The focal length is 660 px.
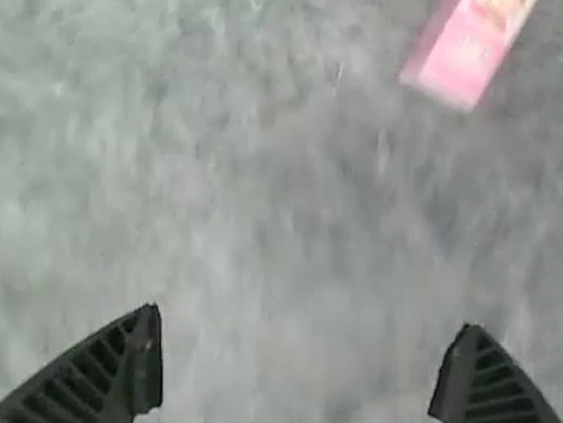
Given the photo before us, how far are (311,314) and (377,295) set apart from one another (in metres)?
0.02

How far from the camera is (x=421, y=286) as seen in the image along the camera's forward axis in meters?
0.19

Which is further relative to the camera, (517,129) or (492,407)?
(517,129)

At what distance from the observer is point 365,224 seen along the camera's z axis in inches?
7.20

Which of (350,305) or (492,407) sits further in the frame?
(350,305)

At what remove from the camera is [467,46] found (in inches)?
6.54

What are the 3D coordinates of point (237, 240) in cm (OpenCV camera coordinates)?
(-1.2, 0.8, 17.8)

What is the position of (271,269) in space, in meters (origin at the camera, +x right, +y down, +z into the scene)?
(-0.003, 0.016, 0.181)

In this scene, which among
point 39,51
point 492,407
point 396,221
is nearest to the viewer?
point 492,407

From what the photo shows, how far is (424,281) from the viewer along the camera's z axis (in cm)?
18.9

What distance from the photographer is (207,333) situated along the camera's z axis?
0.593ft

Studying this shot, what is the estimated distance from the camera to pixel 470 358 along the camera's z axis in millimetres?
118

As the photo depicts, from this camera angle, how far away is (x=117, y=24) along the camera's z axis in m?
0.16

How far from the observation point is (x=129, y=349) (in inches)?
4.52

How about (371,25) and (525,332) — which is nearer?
(371,25)

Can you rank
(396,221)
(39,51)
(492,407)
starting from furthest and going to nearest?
1. (396,221)
2. (39,51)
3. (492,407)

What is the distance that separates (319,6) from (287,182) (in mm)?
45

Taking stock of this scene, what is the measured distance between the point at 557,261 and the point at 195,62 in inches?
4.50

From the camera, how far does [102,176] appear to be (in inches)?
6.63

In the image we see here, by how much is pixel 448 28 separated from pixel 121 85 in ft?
0.27

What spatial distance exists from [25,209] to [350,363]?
98 millimetres

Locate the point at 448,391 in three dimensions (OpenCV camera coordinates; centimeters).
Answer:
(2.7, 2.9, 10.9)

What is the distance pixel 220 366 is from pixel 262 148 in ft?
0.20
